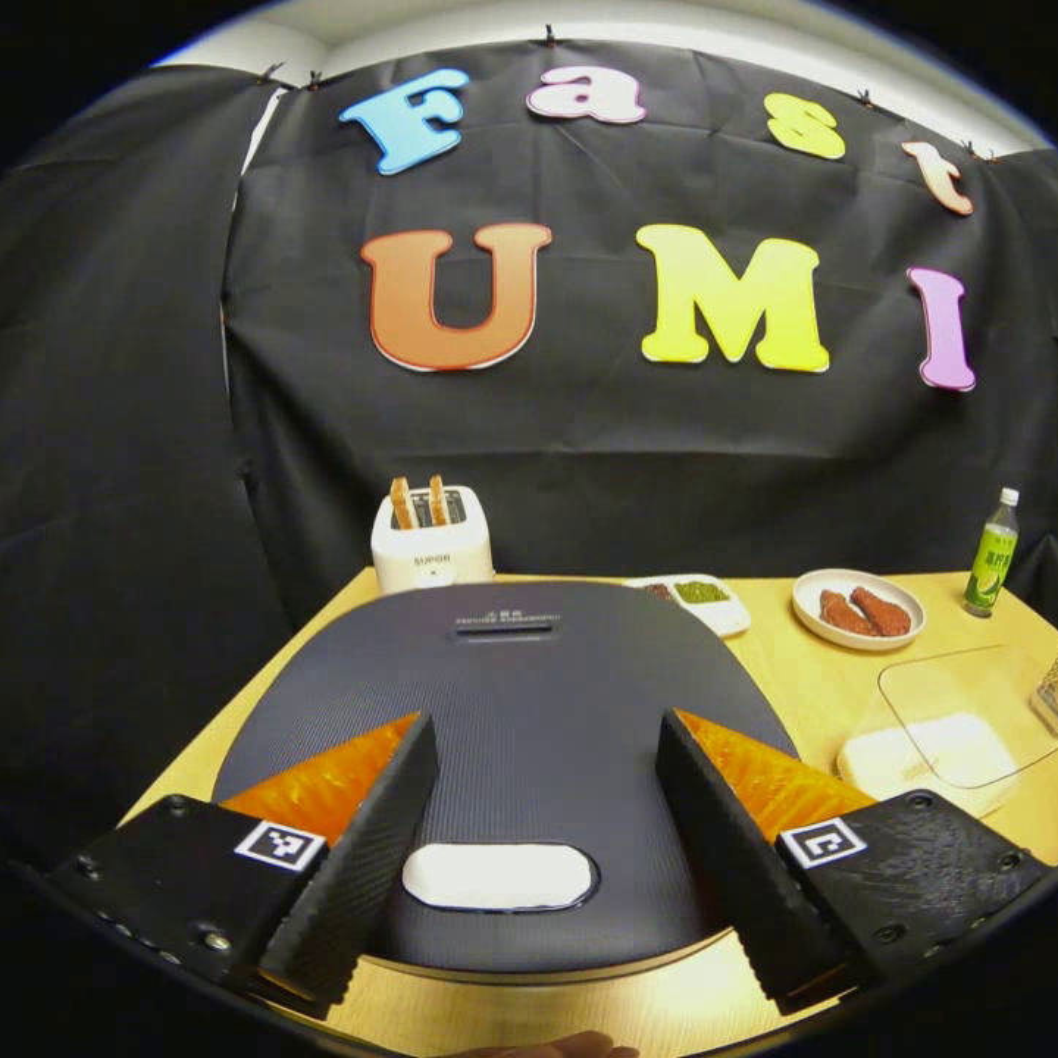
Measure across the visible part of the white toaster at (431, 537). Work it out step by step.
True span ≈ 11.8 cm
Edge pixels: (370, 545), (487, 531)
Span in the image = √((487 − 370)² + (545 − 531)²) = 118 px
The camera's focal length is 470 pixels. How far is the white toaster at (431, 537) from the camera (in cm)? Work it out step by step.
Distance from the camera = focal length × true span / span in the image = 470 × 11.8 / 118 = 47.0 cm
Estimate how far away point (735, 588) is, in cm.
66.7
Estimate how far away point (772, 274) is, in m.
0.602
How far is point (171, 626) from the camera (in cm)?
57.6
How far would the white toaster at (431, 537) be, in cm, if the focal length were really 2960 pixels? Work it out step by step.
Distance from the camera = focal length × true span / span in the image = 2960 × 11.8 / 118 = 296.0 cm
